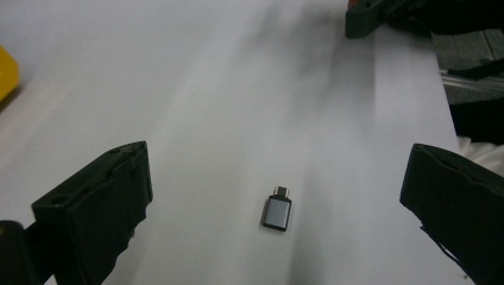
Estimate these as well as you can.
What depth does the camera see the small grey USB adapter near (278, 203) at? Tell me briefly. 158 millimetres from the camera.
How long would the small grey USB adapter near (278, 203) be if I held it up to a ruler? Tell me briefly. Roughly 27 millimetres at its longest.
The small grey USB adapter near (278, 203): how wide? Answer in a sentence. I'd put it at 14 millimetres.
